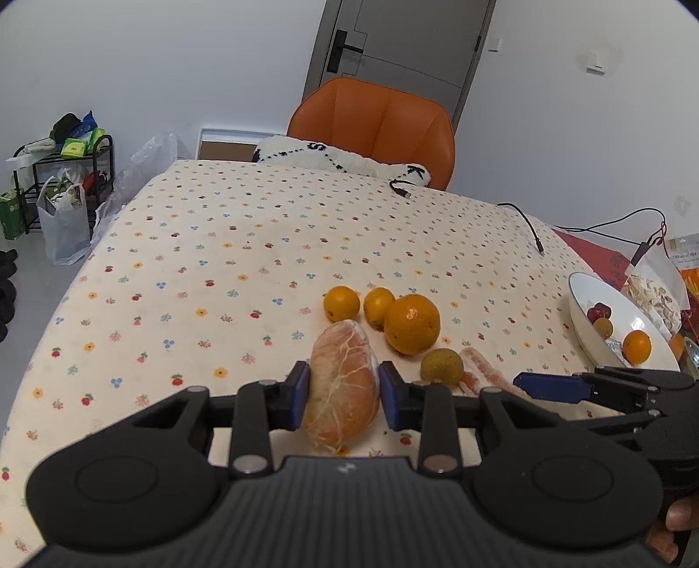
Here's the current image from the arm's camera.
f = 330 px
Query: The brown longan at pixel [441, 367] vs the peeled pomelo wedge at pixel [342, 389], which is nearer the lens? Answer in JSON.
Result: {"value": "peeled pomelo wedge"}
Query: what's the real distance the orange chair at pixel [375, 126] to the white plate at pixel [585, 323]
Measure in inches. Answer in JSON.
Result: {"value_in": 33}
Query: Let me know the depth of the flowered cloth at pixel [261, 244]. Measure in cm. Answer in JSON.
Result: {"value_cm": 28}
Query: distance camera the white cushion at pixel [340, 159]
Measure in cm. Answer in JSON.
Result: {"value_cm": 82}
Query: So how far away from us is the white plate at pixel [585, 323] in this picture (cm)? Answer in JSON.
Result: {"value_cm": 25}
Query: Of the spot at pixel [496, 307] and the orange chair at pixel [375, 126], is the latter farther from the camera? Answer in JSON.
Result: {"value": true}
